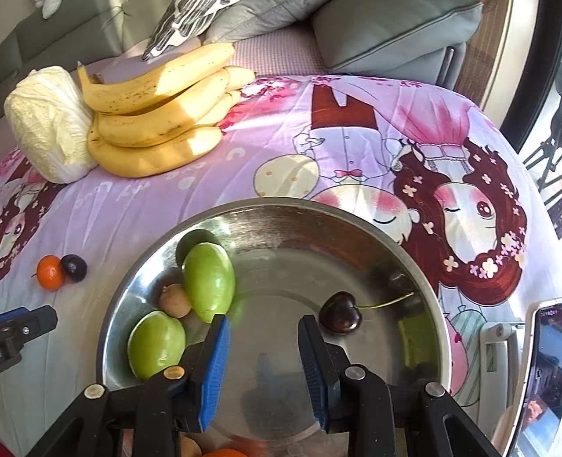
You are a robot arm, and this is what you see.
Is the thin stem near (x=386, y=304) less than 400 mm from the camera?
Yes
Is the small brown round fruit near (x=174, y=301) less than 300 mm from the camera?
Yes
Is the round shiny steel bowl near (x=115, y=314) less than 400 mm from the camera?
Yes
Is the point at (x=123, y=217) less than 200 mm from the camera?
No
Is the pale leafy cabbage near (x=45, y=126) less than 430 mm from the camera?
Yes
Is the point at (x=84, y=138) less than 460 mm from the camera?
Yes
